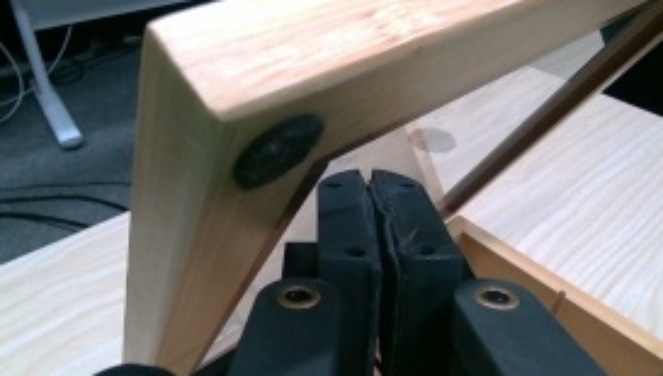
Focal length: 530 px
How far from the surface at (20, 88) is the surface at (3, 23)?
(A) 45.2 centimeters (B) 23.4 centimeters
B
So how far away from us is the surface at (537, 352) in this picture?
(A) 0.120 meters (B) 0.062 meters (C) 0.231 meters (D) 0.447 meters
B
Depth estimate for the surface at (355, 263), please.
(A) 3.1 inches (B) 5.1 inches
A
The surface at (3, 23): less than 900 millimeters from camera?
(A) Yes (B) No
B
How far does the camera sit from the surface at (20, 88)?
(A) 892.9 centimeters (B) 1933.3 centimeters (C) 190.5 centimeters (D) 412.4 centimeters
C
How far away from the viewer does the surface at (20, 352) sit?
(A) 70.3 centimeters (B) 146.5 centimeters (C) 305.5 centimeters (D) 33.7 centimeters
D
